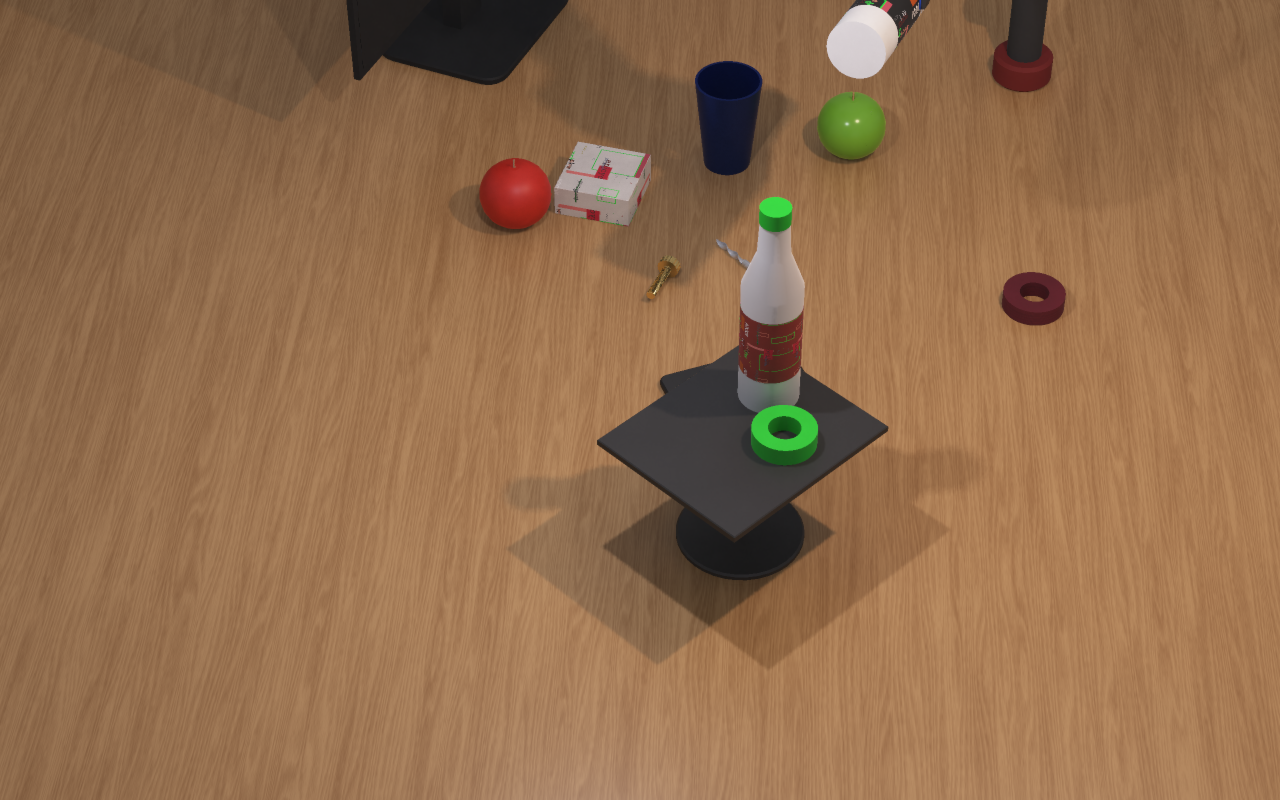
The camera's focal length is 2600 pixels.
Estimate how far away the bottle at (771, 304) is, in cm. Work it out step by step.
Real span: about 5.9 cm
Edges: (740, 304), (803, 306)
Apparent span = sqrt((803 - 740)^2 + (306 - 304)^2) = 63 px
Distance = focal length * real span / apparent span = 2600 * 5.9 / 63 = 243.5 cm
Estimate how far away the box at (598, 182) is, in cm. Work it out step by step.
Real span: about 9.6 cm
Edges: (560, 176), (644, 191)
Apparent span = sqrt((644 - 560)^2 + (191 - 176)^2) = 85 px
Distance = focal length * real span / apparent span = 2600 * 9.6 / 85 = 293.6 cm
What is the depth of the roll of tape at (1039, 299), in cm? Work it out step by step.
Real span: about 6.5 cm
Edges: (1003, 294), (1064, 303)
Apparent span = sqrt((1064 - 1003)^2 + (303 - 294)^2) = 62 px
Distance = focal length * real span / apparent span = 2600 * 6.5 / 62 = 272.6 cm
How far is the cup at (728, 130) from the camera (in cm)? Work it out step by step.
Real span: about 12.9 cm
Edges: (728, 61), (728, 174)
Apparent span = 174 - 61 = 113 px
Distance = focal length * real span / apparent span = 2600 * 12.9 / 113 = 296.8 cm
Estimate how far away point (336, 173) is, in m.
3.014
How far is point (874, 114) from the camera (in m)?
2.987
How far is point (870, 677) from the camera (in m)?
2.446
